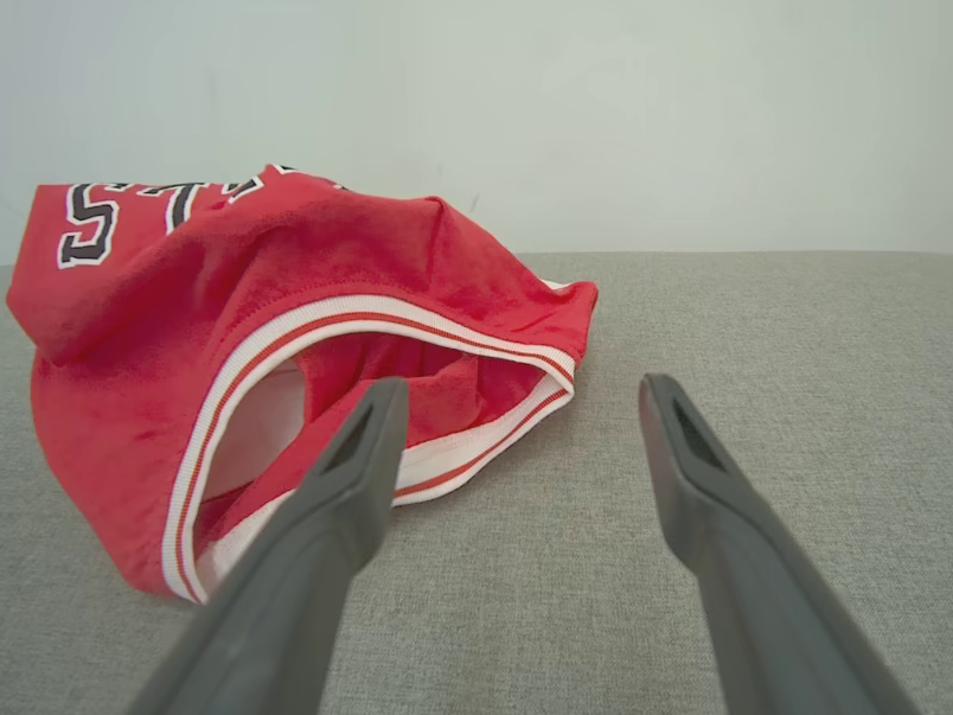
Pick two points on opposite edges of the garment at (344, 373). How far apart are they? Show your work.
Physical span ≈ 21.8 cm
Endpoints: (32, 400), (584, 354)
Span in the image = √((584 − 32)² + (400 − 354)²) = 554 px
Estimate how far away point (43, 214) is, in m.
0.220
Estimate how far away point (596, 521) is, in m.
0.229
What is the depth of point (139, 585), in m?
0.200
